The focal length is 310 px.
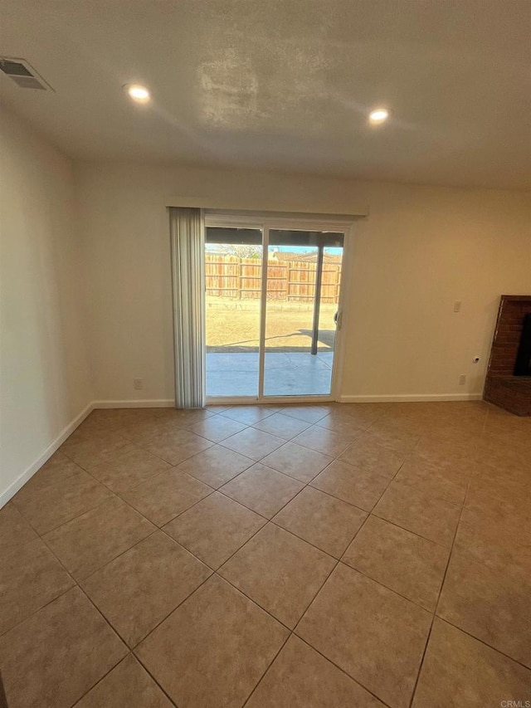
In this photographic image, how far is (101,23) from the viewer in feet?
4.38

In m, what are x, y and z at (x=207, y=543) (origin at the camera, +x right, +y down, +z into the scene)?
(-0.33, 1.06, 1.76)

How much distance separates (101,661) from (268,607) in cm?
68

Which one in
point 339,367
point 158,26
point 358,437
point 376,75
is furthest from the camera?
point 339,367

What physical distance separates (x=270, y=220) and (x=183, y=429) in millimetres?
2339

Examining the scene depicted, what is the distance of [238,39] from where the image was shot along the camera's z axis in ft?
4.59

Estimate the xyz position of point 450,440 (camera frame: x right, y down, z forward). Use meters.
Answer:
(1.78, 0.83, 3.02)

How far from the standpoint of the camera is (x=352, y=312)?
3668 millimetres

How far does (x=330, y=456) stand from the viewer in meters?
2.67

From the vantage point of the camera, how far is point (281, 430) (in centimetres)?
312

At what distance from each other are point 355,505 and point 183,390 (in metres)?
2.18

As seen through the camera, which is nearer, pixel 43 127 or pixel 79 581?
pixel 79 581

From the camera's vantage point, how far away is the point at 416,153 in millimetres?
2537

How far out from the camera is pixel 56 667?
118 cm

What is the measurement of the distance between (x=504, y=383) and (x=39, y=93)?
5063 mm

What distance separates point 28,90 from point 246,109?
1268 millimetres

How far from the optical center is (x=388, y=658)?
1.24m

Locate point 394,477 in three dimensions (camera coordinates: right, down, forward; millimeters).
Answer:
(995, 953, 2410)

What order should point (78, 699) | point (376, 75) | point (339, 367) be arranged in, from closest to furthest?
point (78, 699)
point (376, 75)
point (339, 367)

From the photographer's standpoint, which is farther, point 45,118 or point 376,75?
point 45,118

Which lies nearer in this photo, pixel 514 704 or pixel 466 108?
pixel 514 704

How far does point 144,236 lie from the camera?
3.17 meters

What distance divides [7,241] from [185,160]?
1.65 m
